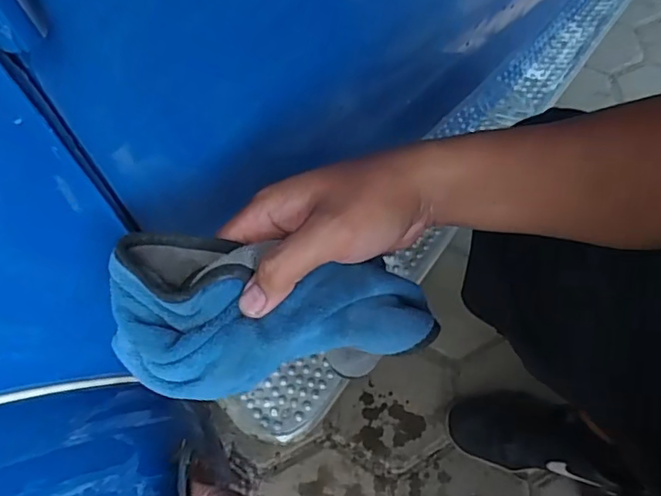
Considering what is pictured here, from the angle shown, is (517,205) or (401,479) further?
(401,479)

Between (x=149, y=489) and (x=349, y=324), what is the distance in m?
0.295

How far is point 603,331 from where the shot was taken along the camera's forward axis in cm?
53.6

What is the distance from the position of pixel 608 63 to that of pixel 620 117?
1040mm

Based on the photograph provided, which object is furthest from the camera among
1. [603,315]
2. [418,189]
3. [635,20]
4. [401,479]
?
[635,20]

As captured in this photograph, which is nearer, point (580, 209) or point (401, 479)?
point (580, 209)

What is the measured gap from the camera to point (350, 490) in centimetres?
83.7

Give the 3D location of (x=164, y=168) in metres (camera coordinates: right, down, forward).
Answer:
(-0.118, -0.056, 0.401)

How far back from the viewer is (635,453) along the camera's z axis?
0.520 meters

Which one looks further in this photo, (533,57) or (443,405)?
(533,57)

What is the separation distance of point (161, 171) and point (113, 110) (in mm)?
66

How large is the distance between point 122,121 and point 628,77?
1.248 metres

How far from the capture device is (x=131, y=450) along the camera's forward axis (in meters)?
0.506

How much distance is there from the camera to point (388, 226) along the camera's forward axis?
0.330 metres

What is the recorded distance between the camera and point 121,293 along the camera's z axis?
1.092 ft

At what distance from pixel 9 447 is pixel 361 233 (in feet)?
1.015

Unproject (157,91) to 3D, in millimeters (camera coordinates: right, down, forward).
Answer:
(-109, -99, 358)

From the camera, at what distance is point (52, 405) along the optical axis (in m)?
0.464

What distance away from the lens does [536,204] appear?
366mm

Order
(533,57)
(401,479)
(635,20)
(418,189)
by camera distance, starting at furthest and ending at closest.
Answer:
1. (635,20)
2. (533,57)
3. (401,479)
4. (418,189)

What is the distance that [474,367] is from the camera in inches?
36.53

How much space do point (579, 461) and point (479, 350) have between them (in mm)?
233

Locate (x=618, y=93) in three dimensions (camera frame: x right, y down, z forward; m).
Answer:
(0.654, -0.352, 1.251)
